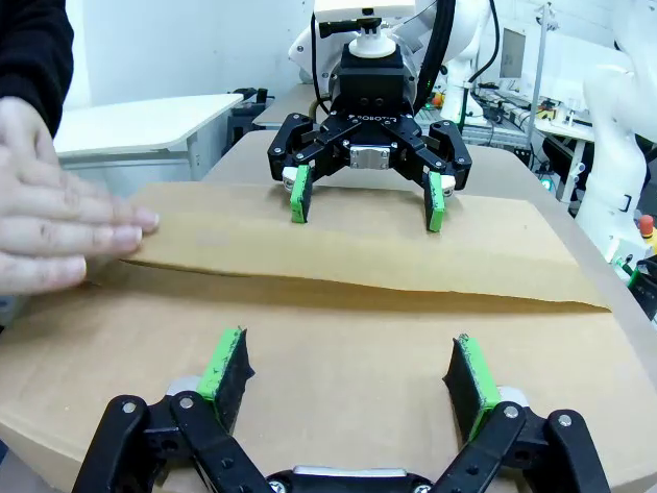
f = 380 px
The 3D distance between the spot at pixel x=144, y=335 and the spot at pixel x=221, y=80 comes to 3.427 meters.
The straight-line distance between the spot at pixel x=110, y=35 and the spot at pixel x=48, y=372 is 2.081 meters.
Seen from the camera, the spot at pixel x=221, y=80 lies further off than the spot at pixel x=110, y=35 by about 1.563 meters.
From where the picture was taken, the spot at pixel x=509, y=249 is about 0.229 meters away.
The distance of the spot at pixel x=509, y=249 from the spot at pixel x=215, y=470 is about 0.219 meters.
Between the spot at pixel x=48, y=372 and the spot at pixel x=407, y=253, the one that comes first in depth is the spot at pixel x=48, y=372.
